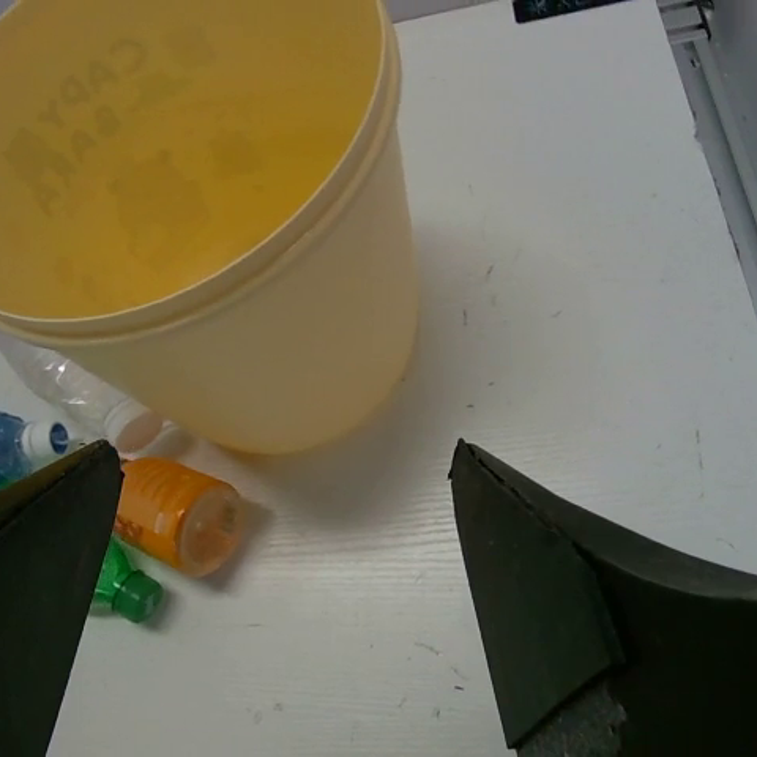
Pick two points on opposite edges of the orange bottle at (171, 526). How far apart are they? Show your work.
Actual size ≈ 6.1 cm
Endpoints: (158, 559), (194, 470)
Apparent size = √((194 − 158)² + (559 − 470)²) = 96 px
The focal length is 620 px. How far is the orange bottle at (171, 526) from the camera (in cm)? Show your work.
Depth = focal length × actual size ÷ apparent size = 620 × 6.1 ÷ 96 = 39.4 cm
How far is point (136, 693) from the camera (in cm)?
41.8
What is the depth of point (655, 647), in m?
0.061
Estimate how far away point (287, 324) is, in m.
0.269
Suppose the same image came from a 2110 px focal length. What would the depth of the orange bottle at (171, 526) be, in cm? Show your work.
Depth = focal length × actual size ÷ apparent size = 2110 × 6.1 ÷ 96 = 134.1 cm
